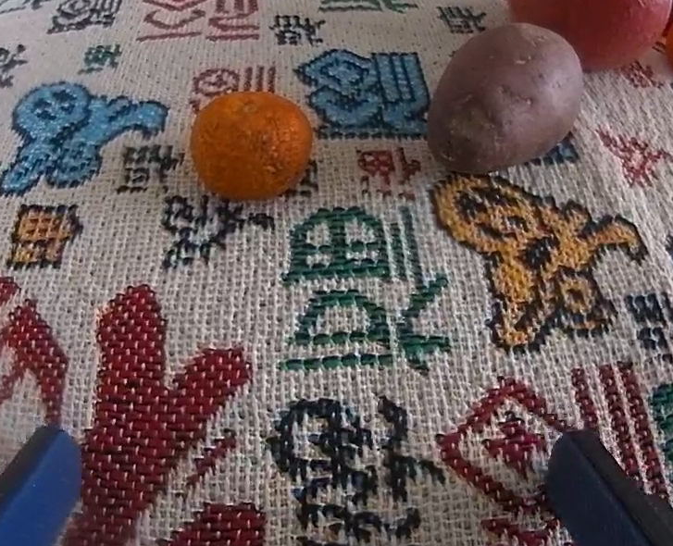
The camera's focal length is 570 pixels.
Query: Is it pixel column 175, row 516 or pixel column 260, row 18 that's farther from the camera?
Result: pixel column 260, row 18
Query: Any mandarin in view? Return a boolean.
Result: True
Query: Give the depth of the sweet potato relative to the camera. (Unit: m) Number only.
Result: 0.13
